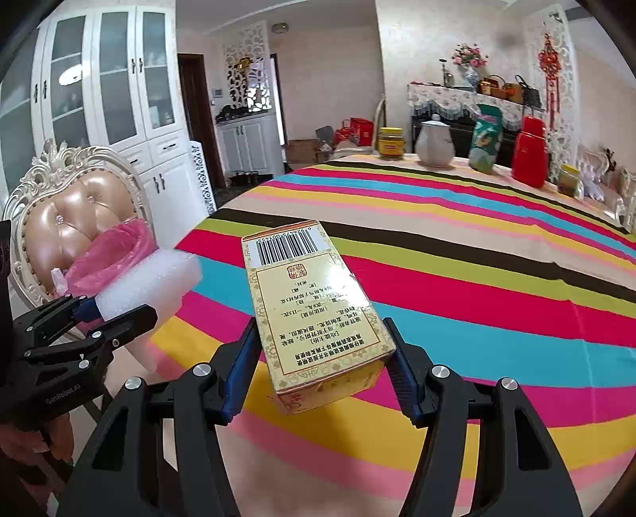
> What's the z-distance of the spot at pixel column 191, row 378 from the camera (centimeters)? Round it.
7
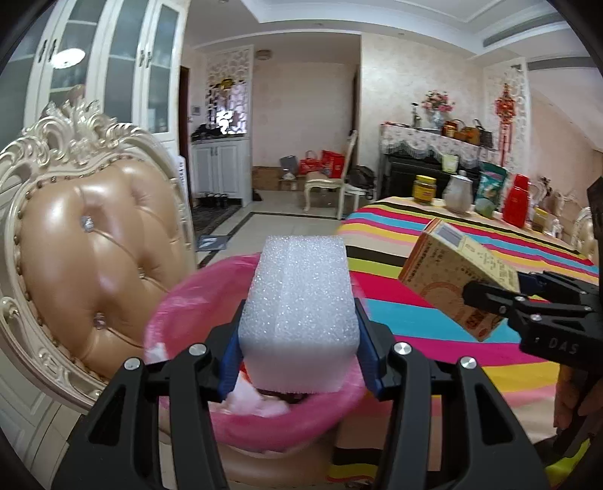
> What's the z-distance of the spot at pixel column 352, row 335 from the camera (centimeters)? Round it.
9
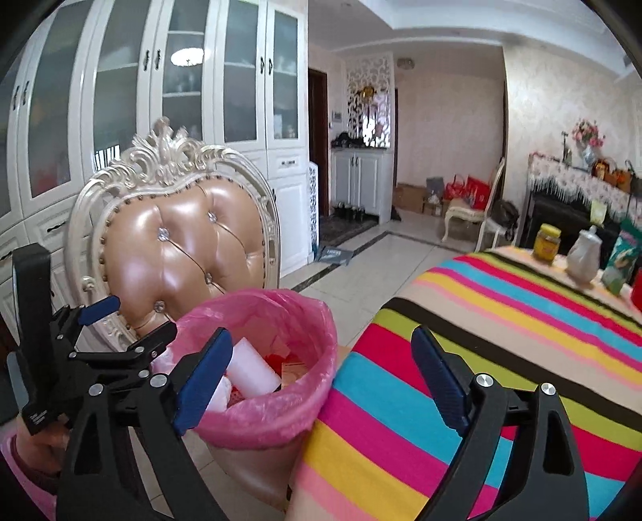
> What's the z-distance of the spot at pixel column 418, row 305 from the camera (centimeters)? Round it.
41
